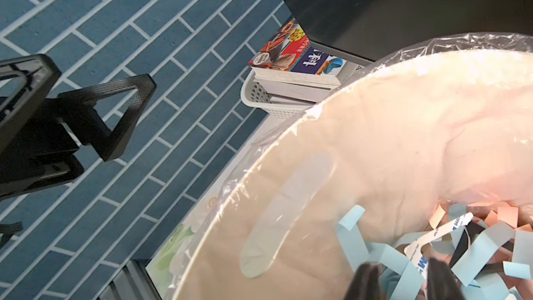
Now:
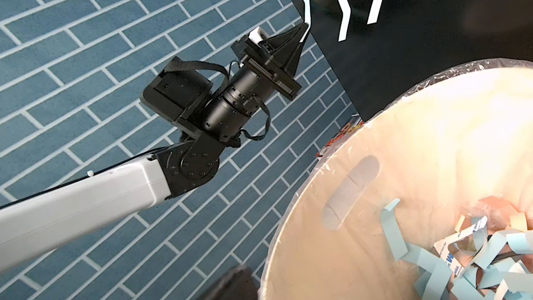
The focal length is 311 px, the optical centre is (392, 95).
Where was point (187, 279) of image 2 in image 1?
[93, 210]
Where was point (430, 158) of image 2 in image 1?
[408, 148]
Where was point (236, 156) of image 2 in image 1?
[134, 64]
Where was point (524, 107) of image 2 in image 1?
out of view
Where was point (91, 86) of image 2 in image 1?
out of view
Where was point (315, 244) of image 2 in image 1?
out of view
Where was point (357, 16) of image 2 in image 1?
out of view
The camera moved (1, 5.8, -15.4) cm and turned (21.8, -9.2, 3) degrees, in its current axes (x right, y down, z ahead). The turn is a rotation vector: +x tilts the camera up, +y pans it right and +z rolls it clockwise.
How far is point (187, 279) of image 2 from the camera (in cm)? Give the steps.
Same point in image 1: (93, 210)
Lens distortion: small, but non-square pixels can throw off triangulation
Depth by eye ~ 67.8 cm
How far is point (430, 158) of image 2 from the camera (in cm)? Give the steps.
Same point in image 1: (408, 148)
Lens distortion: small
Without the rotation = (408, 148) rotated by (-21.8, 9.2, -3) degrees = (473, 286)
Shift in y = 286 - 158 = 128 px
Pixels from centre = 286 - 95 = 191 px
Depth = (focal length * move down - pixels from centre * move ahead) / shift = (311 * 5.8 - 191 * (-15.4)) / 128 = (1803.8 - (-2941.4)) / 128 = 4745.2 / 128 = 37.1 cm
